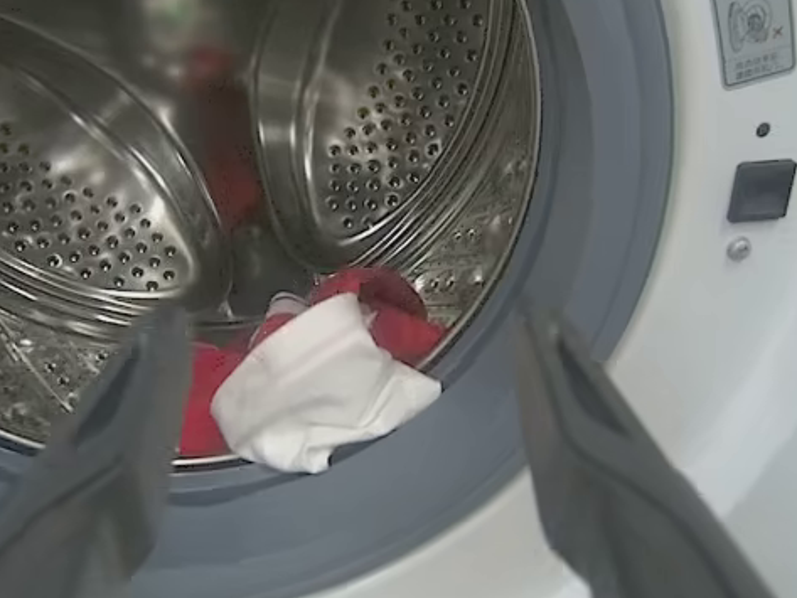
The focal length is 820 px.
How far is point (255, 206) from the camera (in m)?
0.592
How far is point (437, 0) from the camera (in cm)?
55.7
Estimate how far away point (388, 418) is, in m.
0.366
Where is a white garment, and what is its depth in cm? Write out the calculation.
Location: (314, 395)
Opposite edges: (276, 329), (351, 441)
Apparent size = √((351 - 276)² + (441 - 329)²) = 135 px
True size ≈ 6.1 cm
Distance = focal length × true size / apparent size = 820 × 6.1 / 135 = 37.1 cm
